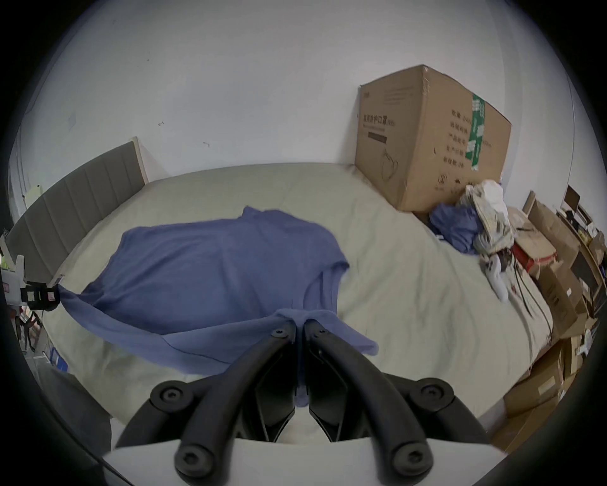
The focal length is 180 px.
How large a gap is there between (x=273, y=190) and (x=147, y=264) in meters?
0.49

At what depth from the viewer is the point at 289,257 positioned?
36.4cm

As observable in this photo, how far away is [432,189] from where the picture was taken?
498mm

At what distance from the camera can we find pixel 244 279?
1.040ft

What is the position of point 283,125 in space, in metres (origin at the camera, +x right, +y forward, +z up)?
(-0.114, 0.886, 0.675)

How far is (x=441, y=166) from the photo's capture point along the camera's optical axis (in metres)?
0.44

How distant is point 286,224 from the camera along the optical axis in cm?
44.0

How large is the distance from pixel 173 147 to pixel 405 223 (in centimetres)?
136.9

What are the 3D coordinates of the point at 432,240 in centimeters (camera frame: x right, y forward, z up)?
(36.2, 42.3, 0.7)

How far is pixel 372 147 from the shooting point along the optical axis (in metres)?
0.73

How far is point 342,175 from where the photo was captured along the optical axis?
0.82m

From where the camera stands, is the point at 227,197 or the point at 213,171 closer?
the point at 227,197

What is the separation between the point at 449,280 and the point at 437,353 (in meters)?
0.19

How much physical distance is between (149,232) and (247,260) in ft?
1.31

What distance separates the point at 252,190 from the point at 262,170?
0.28 meters

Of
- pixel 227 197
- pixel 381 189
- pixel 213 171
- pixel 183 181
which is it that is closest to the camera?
pixel 227 197

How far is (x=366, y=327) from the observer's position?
0.825ft

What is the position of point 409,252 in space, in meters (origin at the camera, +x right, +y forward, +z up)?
(0.255, 0.387, -0.021)

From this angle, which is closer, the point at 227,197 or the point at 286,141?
the point at 227,197

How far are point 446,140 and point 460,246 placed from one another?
333 millimetres

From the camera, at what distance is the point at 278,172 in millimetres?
836

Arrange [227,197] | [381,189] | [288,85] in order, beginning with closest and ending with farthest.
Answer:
[227,197] < [381,189] < [288,85]

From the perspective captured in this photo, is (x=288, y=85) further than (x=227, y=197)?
Yes
